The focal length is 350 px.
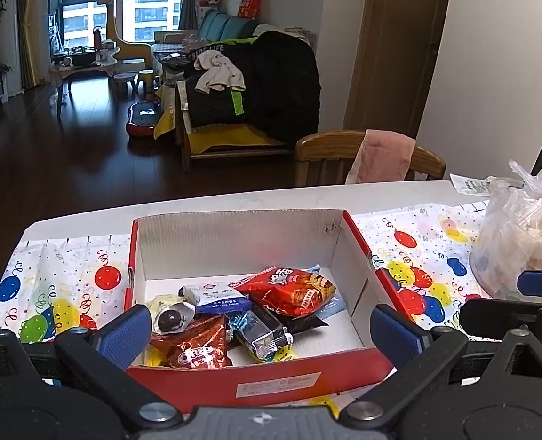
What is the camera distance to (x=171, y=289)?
46.0 centimetres

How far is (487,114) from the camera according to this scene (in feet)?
3.299

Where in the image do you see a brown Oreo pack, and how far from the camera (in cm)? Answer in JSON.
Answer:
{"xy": [195, 346], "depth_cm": 33.2}

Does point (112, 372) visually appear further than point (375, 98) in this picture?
No

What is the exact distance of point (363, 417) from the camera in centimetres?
5.7

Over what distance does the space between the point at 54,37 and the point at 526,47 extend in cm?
502.9

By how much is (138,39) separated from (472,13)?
4.393 meters

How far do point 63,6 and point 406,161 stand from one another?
15.998ft

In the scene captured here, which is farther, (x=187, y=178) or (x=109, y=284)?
(x=187, y=178)

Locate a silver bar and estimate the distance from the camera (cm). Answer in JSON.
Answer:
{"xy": [261, 332], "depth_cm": 37.5}

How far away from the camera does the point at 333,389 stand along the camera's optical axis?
1.150 ft

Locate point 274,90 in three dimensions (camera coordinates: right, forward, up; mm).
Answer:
(20, 1918, 736)

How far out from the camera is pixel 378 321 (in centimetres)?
12.3

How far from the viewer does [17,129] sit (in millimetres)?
2577

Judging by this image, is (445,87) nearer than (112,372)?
No

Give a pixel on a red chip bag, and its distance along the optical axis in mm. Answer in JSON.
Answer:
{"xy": [289, 292], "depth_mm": 396}

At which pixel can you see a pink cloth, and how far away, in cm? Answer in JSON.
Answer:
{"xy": [378, 153], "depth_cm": 94.4}

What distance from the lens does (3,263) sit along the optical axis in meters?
1.355

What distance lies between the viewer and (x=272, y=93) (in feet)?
6.307

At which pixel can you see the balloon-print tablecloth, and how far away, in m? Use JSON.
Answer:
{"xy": [54, 282], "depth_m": 0.417}

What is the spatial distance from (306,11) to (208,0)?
255.3 cm

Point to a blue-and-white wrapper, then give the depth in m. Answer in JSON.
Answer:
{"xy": [216, 296], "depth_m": 0.384}

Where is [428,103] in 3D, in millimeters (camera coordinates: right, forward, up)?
(635, 1260, 467)
